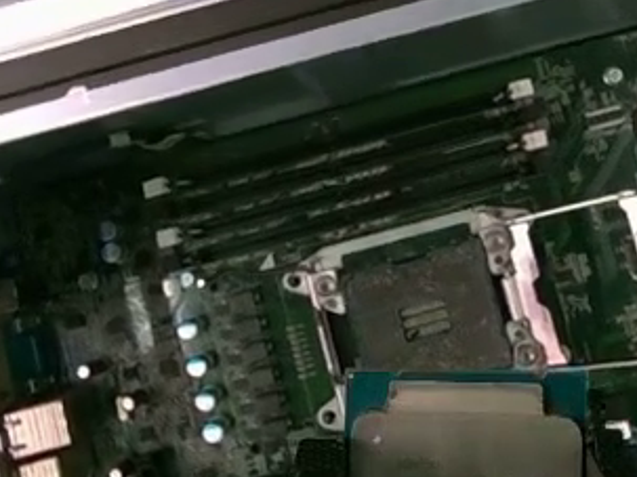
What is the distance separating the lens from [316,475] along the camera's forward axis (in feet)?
0.468

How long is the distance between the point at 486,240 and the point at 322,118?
3.22 inches

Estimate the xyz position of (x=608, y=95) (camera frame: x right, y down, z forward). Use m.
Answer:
(0.117, -0.057, 0.323)

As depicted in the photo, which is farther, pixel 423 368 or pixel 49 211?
pixel 49 211

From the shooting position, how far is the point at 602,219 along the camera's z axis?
12.81 inches

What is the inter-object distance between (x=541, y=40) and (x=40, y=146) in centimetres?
18.4

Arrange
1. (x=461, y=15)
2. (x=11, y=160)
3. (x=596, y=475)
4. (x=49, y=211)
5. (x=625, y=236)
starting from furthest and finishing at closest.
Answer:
(x=49, y=211), (x=625, y=236), (x=11, y=160), (x=461, y=15), (x=596, y=475)

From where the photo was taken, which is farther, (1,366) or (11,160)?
(1,366)

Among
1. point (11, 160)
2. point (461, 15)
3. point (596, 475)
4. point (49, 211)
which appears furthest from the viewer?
point (49, 211)

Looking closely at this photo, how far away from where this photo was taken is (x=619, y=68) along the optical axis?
32.2cm

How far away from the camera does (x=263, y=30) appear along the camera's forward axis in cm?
19.0

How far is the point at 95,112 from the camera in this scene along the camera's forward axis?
0.645 feet

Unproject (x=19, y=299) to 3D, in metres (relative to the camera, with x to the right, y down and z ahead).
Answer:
(-0.112, 0.022, 0.335)

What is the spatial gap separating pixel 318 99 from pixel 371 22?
0.464 ft

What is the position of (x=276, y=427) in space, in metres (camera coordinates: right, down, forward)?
(-0.015, 0.073, 0.338)

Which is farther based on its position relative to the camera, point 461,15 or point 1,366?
point 1,366

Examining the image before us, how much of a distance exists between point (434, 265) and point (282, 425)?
0.280 ft

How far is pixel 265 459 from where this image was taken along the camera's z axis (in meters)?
0.346

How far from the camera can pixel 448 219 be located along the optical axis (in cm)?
33.1

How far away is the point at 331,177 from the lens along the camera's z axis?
337 millimetres

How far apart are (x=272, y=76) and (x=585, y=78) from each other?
0.174m

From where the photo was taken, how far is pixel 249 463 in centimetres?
34.7

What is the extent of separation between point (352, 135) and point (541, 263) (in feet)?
0.300
